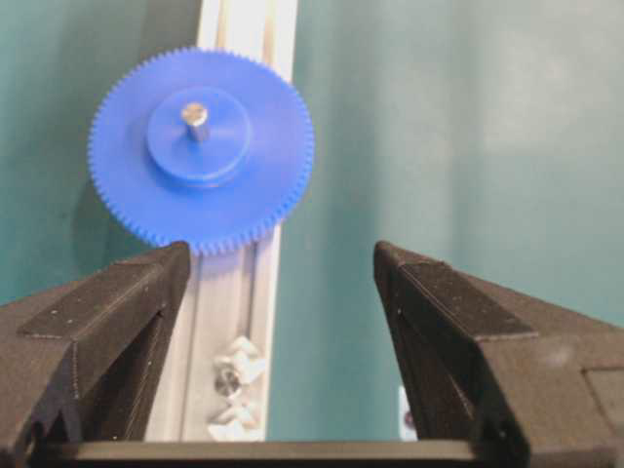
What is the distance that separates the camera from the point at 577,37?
15.57 inches

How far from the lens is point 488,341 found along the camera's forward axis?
86 mm

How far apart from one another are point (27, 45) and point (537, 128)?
31.6 centimetres

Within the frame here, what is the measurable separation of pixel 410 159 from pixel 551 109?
9.5cm

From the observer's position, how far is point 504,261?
1.131ft

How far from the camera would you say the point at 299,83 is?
1.250 feet

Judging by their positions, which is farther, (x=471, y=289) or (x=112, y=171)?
(x=112, y=171)

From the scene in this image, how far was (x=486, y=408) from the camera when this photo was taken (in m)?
0.08

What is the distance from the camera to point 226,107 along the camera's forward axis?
31.2 centimetres

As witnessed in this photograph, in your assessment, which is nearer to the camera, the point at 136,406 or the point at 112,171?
the point at 136,406

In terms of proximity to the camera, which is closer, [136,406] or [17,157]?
[136,406]

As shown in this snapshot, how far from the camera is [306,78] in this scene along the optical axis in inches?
15.06

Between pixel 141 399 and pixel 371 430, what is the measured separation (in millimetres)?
207

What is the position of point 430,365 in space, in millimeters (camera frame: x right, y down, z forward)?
(26, 27, 125)

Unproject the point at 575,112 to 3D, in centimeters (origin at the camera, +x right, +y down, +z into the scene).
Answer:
(16.8, -7.2, 37.8)

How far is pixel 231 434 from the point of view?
0.29 meters

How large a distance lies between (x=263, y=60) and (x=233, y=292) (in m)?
0.14

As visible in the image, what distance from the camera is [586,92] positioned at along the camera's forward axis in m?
0.38

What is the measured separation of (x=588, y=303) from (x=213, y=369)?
20.4 centimetres

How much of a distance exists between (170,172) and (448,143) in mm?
170

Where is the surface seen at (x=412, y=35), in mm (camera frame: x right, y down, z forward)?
(71, -124, 394)
